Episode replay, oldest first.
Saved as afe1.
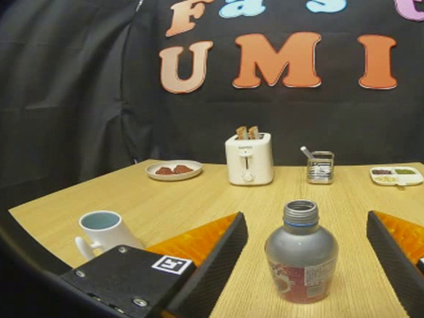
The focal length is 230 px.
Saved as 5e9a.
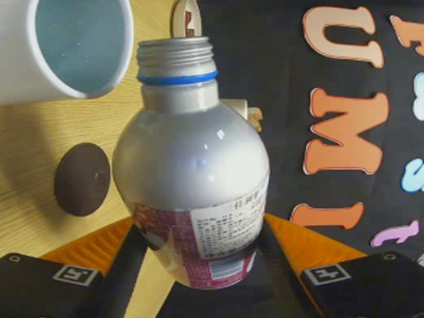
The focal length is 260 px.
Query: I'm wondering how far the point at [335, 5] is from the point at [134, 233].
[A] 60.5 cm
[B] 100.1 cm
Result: B
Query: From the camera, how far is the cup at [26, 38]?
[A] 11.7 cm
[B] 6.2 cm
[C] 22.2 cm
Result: B
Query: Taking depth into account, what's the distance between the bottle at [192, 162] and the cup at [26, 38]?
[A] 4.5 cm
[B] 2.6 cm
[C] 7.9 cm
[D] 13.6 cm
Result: C
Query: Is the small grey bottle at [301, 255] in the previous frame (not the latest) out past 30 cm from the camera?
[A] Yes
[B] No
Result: B
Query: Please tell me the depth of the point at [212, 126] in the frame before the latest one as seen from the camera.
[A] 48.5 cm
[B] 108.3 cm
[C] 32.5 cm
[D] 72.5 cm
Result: B
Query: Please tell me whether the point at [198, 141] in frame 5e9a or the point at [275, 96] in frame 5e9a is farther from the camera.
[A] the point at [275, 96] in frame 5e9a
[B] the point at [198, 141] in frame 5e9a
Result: A
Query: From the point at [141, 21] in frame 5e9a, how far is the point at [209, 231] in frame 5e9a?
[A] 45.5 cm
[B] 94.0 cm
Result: A
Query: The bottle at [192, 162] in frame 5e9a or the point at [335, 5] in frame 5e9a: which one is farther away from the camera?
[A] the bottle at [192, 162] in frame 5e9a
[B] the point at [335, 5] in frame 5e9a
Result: B
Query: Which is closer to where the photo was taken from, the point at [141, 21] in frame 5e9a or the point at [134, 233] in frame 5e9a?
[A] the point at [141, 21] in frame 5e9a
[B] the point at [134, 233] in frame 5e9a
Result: B
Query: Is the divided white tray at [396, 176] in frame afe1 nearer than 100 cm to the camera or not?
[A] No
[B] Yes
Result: B
